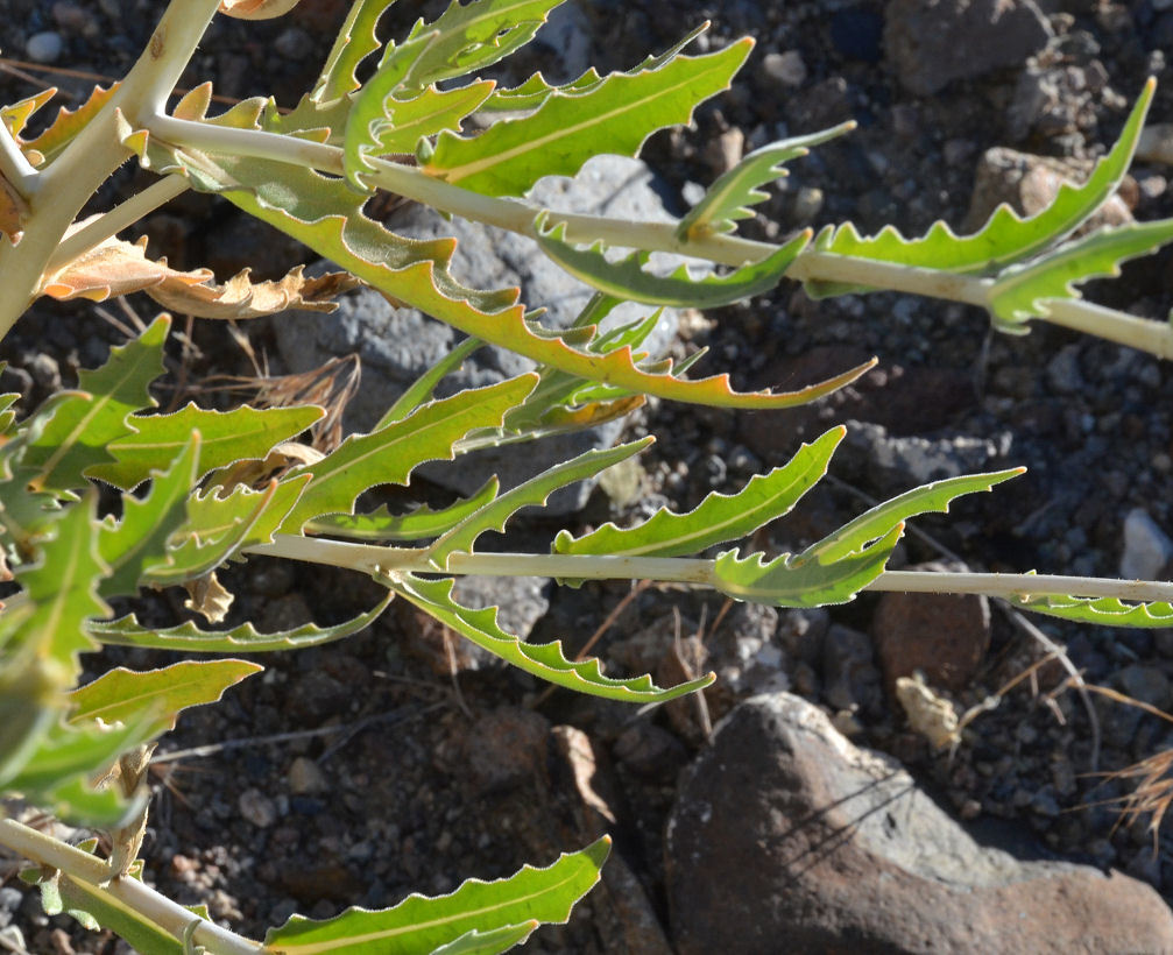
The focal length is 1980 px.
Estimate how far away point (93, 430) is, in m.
0.32
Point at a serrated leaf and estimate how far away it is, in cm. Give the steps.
Position in the image: (425, 273)
Edge pixels: (132, 143), (806, 402)
Span in the image = √((806 - 132)² + (402 - 143)²) = 722 px
Physical span ≈ 10.8 cm
Distance from the camera = focal length × physical span / span in the image = 1980 × 10.8 / 722 = 29.6 cm
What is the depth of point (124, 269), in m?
0.34
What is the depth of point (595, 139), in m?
0.29
